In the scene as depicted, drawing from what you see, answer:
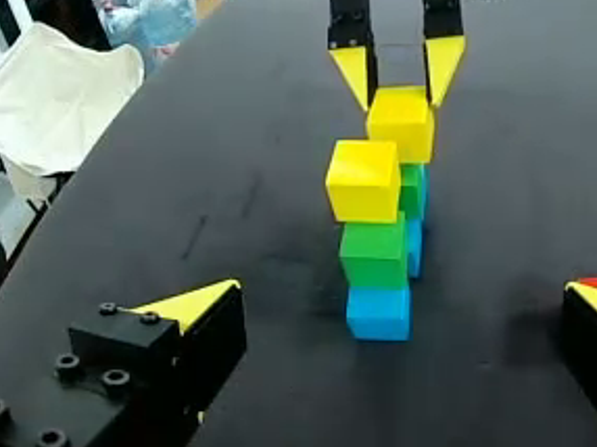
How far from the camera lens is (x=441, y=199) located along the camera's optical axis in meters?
0.293

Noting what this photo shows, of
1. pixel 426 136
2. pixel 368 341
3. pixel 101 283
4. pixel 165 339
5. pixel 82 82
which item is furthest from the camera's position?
pixel 82 82

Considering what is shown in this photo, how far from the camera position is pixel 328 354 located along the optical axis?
0.248m

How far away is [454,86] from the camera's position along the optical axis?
0.365 metres

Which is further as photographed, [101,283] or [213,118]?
[213,118]

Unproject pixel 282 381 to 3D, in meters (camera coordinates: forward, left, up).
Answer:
(0.244, 0.012, -0.091)

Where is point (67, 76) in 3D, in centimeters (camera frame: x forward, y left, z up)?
(127.8, 80.0, 43.1)

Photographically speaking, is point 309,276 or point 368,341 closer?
point 368,341

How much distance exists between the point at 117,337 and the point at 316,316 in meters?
0.198

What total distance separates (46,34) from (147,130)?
1.216m

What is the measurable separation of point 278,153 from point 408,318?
0.623 feet

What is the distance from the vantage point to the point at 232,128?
15.82 inches

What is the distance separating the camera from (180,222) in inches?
13.44

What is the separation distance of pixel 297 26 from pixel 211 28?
136 millimetres

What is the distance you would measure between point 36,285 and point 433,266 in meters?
0.321

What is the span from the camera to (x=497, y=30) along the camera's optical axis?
408mm

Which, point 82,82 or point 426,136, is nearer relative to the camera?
point 426,136

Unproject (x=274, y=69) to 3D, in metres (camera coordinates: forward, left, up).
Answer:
(0.451, 0.029, 0.161)

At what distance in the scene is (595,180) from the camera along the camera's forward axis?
264 millimetres

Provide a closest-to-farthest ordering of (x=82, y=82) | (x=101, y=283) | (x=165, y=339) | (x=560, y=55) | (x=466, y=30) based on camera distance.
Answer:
(x=165, y=339), (x=101, y=283), (x=560, y=55), (x=466, y=30), (x=82, y=82)

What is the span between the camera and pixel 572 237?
24.5 centimetres

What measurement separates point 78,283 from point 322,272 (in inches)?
7.89

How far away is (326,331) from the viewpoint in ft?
0.845
